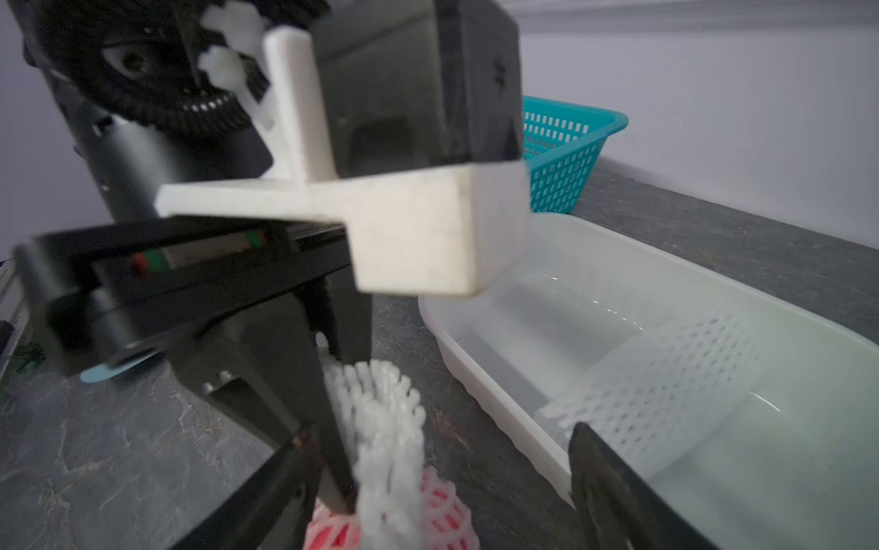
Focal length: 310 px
[INFO] L/R of the white tub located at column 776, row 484 w.r.t. gripper: right
[INFO] jaw tips to the white tub forward along the gripper's axis (cm): 3.8
